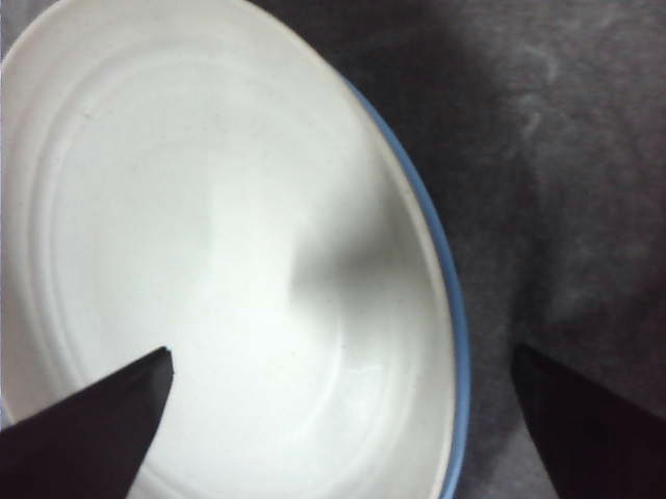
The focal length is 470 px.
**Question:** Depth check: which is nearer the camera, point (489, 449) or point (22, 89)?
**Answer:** point (489, 449)

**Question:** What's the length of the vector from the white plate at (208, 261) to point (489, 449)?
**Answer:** around 11.1 centimeters

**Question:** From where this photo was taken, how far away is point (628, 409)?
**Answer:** around 8.7 centimeters

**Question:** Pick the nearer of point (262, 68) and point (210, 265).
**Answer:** point (262, 68)

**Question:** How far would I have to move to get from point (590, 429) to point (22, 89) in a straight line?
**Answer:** around 20.5 centimeters

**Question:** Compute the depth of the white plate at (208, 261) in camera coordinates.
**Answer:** around 17.1 centimeters

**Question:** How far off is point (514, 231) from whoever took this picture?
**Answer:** around 12.7 centimeters

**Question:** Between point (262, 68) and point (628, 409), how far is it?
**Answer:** around 12.3 centimeters

